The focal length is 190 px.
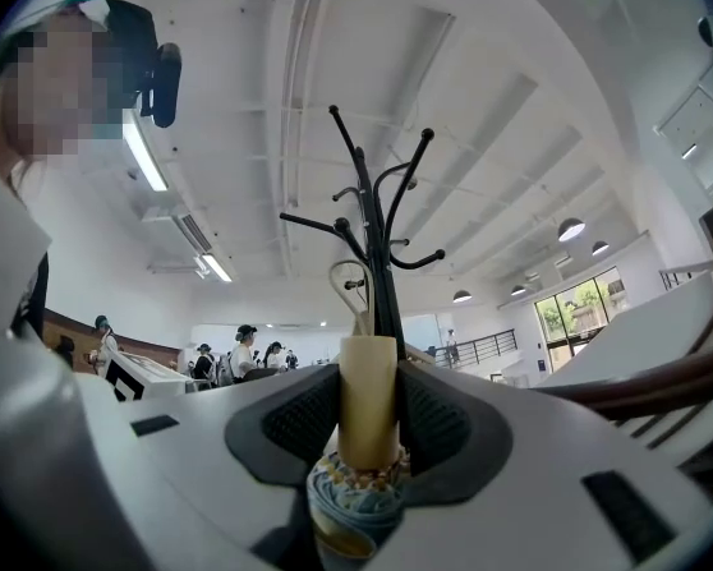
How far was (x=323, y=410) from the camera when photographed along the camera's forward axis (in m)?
0.091

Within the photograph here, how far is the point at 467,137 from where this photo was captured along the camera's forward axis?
201.9 cm

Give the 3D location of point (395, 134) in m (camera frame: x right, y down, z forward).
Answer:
(0.472, -1.880, 1.972)

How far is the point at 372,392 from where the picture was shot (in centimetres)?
9.9

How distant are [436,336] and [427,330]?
0.380 meters

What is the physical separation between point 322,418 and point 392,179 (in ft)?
10.249

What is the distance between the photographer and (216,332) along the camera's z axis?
179.29 inches

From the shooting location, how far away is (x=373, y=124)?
1.885 m

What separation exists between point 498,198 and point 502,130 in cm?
156.0

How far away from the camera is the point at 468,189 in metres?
2.830

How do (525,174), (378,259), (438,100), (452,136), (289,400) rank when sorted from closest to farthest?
1. (289,400)
2. (378,259)
3. (438,100)
4. (452,136)
5. (525,174)

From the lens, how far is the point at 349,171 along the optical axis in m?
2.527

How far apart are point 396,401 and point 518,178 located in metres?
4.287

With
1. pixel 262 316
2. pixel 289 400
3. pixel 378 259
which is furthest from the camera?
pixel 262 316

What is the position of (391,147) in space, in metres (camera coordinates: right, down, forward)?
(0.439, -1.770, 2.099)

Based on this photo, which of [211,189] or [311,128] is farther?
[211,189]

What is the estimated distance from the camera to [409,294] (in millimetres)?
5524

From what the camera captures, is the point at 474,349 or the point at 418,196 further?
the point at 474,349

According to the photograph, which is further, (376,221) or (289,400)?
(376,221)

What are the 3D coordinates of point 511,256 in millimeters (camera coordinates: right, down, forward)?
(4504, -787, 4601)

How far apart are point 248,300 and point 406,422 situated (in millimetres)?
5663

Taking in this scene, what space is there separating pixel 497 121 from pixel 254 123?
3153mm

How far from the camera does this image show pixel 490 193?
2953 millimetres
